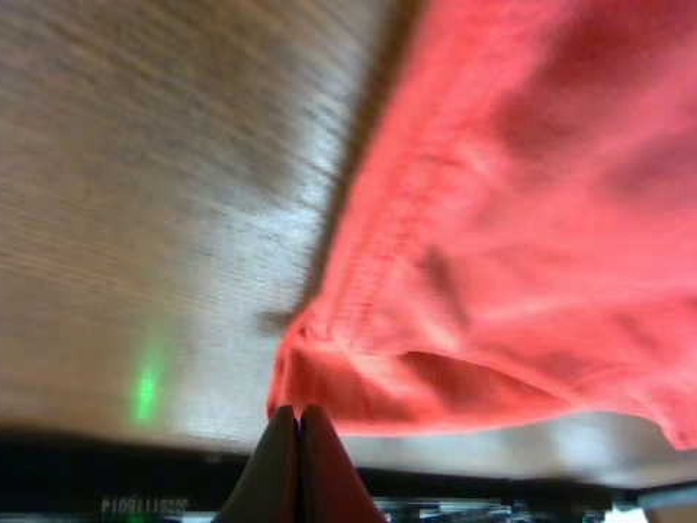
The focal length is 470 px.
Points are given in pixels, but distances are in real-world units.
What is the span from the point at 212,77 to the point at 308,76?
0.013 metres

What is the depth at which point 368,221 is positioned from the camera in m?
0.088

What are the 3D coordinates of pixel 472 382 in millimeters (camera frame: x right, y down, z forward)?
(37, 36, 145)

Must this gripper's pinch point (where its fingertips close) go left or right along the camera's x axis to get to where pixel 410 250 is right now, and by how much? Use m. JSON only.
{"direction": "right", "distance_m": 0.022}

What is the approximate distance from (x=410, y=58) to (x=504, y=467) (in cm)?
37.6

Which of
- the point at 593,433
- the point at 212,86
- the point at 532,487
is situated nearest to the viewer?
the point at 212,86

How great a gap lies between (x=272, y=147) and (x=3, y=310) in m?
0.080

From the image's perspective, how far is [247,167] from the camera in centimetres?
7.7

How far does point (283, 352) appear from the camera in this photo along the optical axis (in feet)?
0.439

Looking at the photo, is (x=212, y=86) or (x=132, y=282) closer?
(x=212, y=86)

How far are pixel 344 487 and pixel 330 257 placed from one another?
5.0 centimetres

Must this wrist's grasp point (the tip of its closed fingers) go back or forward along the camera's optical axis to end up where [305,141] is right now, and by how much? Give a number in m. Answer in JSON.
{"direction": "back", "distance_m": 0.020}

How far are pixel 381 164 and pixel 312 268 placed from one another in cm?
3.5

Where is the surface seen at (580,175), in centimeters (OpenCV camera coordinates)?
(3.9, -1.5, 8.4)

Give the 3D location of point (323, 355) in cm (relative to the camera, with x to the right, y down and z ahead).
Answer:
(-0.7, 2.5, 12.7)

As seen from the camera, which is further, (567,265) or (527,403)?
(527,403)

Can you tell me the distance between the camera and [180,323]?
0.119 metres

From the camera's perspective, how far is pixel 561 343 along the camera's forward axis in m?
0.142

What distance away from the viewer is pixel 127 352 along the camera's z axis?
130 mm

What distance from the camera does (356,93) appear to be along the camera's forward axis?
6.8 centimetres

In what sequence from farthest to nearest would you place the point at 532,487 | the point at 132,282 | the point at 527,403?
the point at 532,487
the point at 527,403
the point at 132,282

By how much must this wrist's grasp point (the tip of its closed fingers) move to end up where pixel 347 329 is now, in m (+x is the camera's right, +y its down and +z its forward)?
(0.009, -0.018, 0.019)

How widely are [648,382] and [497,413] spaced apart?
0.173ft

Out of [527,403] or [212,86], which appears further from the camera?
[527,403]

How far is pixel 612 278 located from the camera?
0.116 metres

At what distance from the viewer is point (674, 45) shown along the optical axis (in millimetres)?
67

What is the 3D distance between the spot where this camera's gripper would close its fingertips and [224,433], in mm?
134
